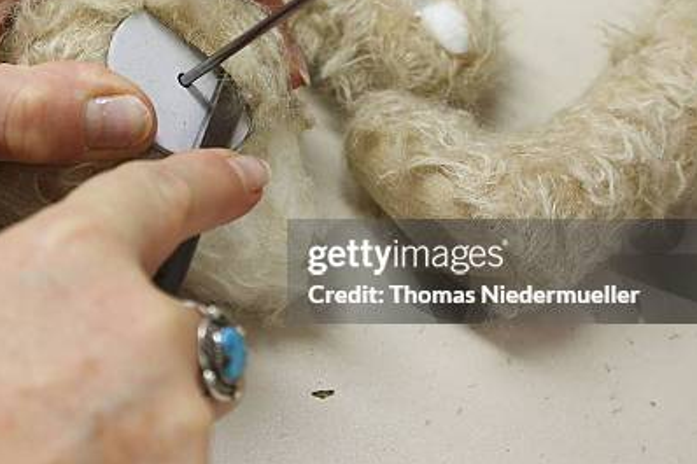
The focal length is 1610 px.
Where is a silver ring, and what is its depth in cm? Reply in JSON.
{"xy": [219, 352], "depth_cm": 33.9}
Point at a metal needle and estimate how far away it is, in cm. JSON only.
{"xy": [254, 32], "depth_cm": 39.1}
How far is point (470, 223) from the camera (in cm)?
41.5
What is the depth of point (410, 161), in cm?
42.2
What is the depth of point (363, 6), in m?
0.448
